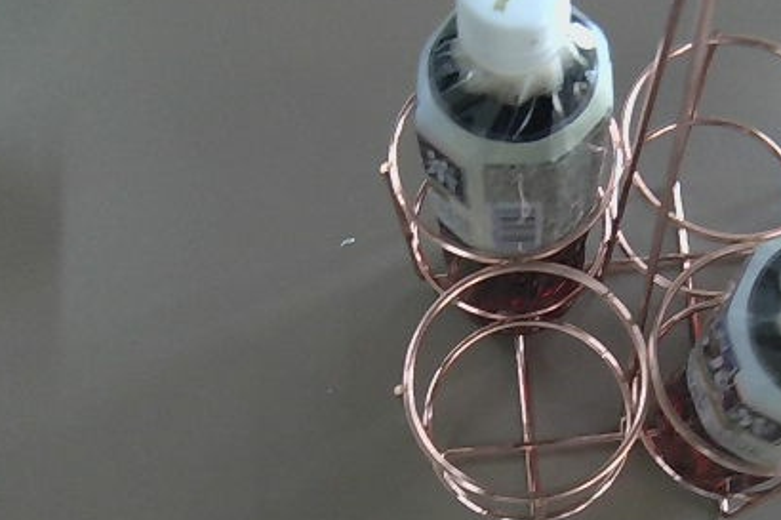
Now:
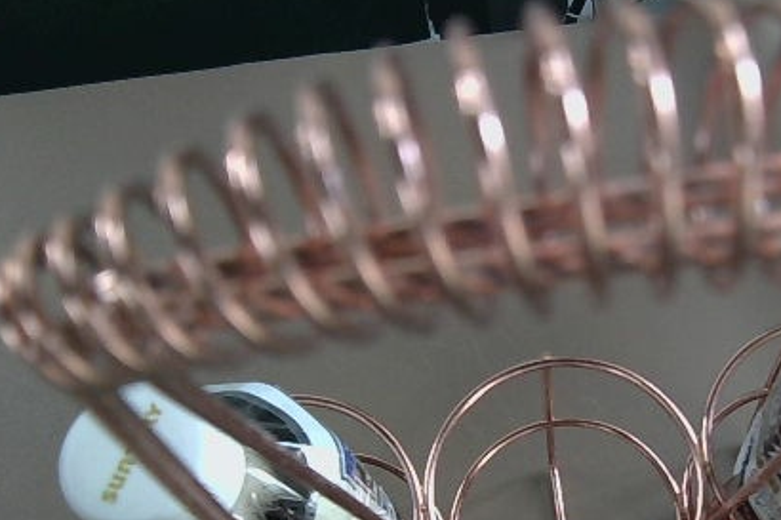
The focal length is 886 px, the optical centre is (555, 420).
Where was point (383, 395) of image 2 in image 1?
hidden
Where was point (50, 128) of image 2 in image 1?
out of view
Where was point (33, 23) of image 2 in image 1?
out of view
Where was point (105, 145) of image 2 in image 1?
out of view
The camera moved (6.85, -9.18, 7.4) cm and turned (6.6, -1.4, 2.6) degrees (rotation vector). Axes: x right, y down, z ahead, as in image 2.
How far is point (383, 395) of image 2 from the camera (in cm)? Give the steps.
Same point in image 1: hidden, so can't triangulate
Depth by eye: about 40.7 cm
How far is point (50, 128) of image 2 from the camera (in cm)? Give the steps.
Same point in image 1: out of view, so can't triangulate
Depth by eye: about 46.4 cm
